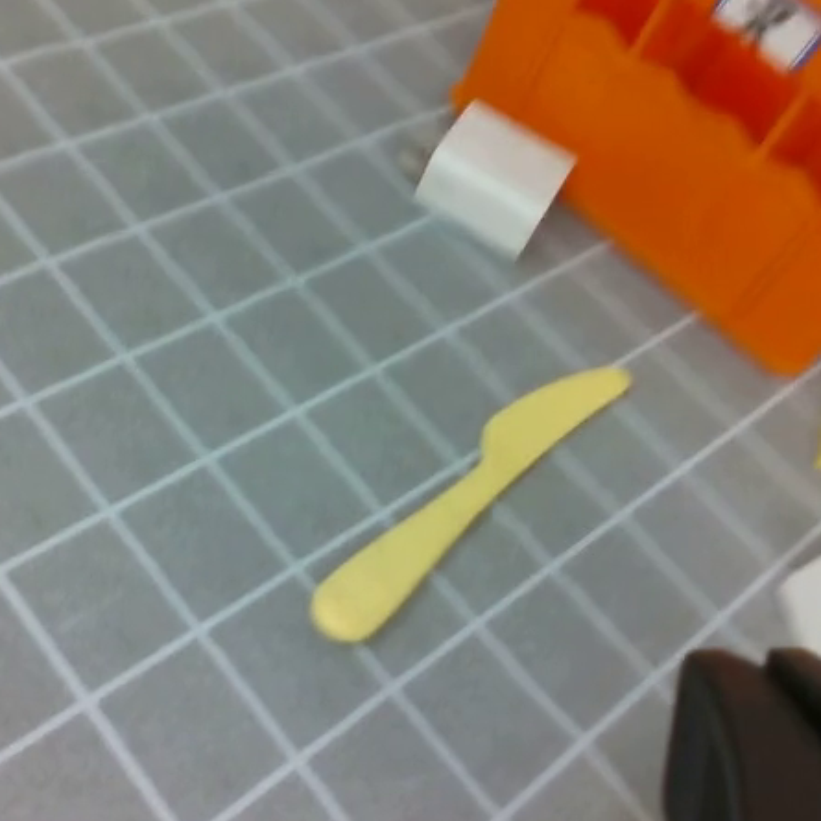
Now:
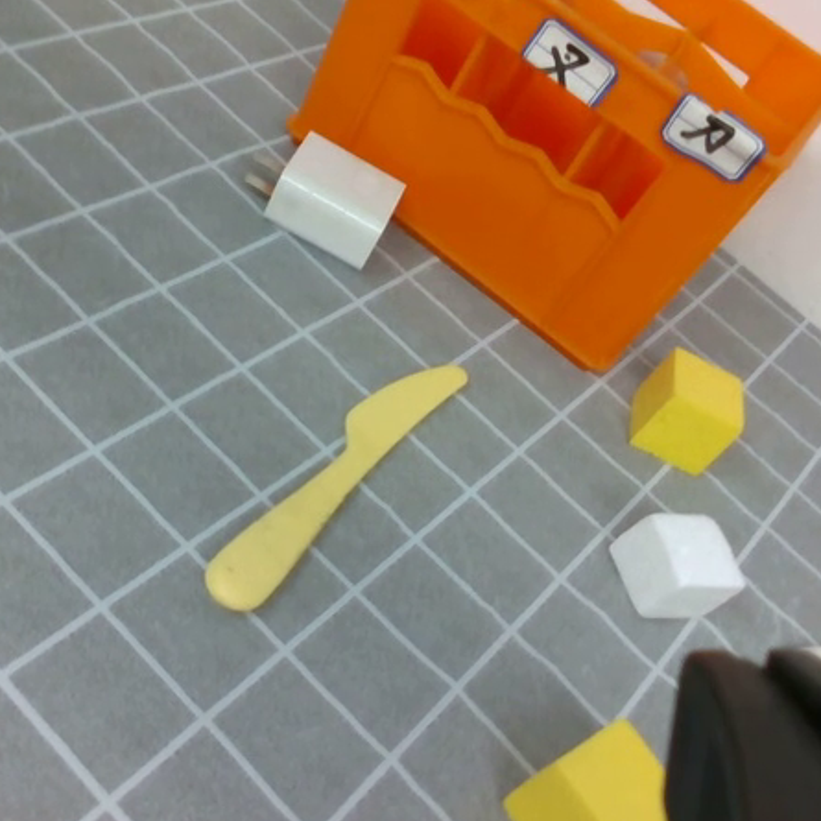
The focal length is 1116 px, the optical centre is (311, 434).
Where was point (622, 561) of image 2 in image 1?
[795, 603]
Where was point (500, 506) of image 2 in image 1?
[656, 531]
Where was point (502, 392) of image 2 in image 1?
[672, 397]
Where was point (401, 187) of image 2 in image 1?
[569, 164]
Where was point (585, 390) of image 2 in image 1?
[770, 398]
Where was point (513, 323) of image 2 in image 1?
[691, 319]
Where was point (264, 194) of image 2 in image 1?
[414, 176]
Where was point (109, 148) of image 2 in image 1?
[254, 126]
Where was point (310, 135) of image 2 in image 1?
[473, 105]
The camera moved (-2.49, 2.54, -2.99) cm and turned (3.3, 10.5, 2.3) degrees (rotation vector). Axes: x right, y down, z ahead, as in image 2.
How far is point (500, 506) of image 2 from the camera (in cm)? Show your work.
Match in image 1: (656, 531)
Lens distortion: small
Without the rotation = (656, 531) rotated by (-3.3, -10.5, -2.3) degrees = (448, 582)
Shift in y = 582 − 506 = 76 px
Pixels from centre = 582 − 434 = 148 px
Depth = (focal length × move down − pixels from centre × move ahead) / shift = (1116 × 2.54 − 148 × (-2.99)) / 76 = (2834.64 − (-442.52)) / 76 = 3277.16 / 76 = 43.1 cm
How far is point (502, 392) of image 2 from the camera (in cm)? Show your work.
Match in image 1: (672, 397)
Lens distortion: small
Without the rotation = (672, 397) rotated by (-3.3, -10.5, -2.3) degrees = (456, 452)
Shift in y = 452 − 392 = 60 px
Pixels from centre = 452 − 434 = 18 px
Depth = (focal length × move down − pixels from centre × move ahead) / shift = (1116 × 2.54 − 18 × (-2.99)) / 60 = (2834.64 − (-53.82)) / 60 = 2888.46 / 60 = 48.1 cm
